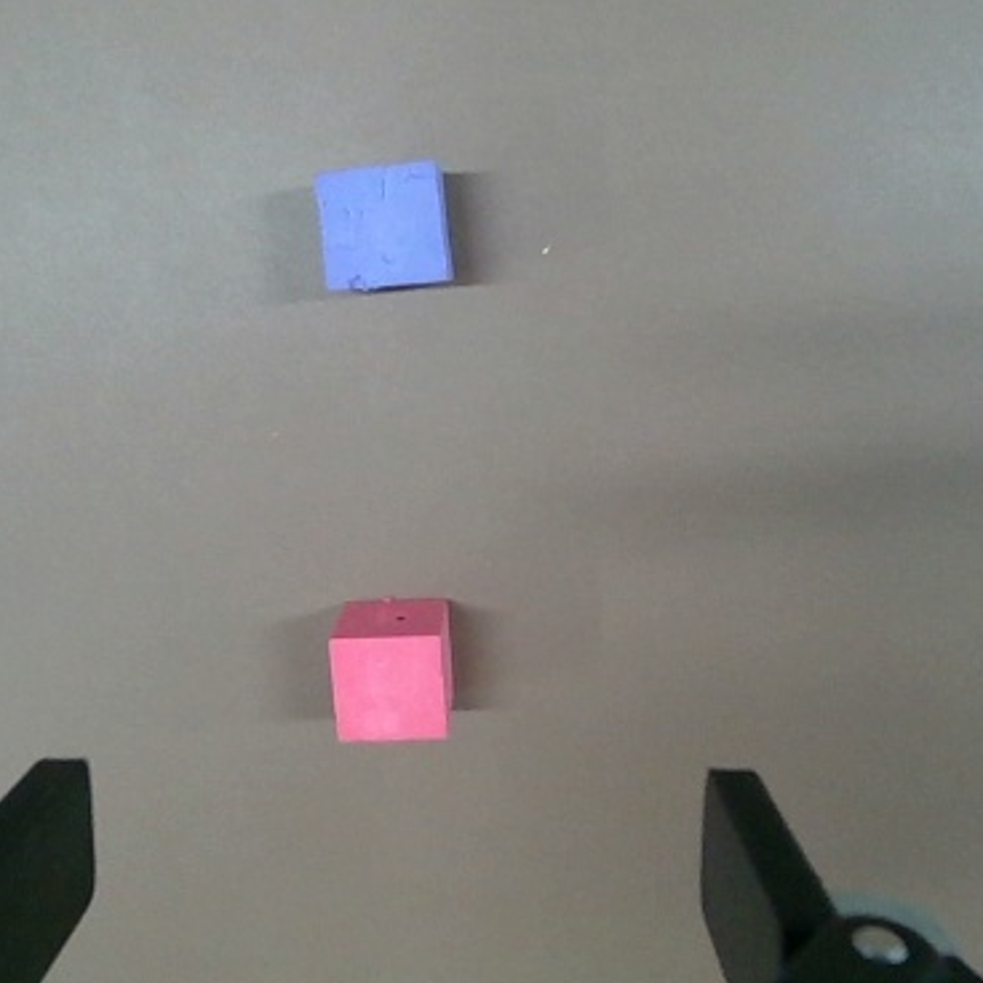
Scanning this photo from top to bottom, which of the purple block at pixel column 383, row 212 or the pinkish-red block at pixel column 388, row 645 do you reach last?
the pinkish-red block
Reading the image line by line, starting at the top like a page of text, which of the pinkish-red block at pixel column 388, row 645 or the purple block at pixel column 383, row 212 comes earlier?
the purple block
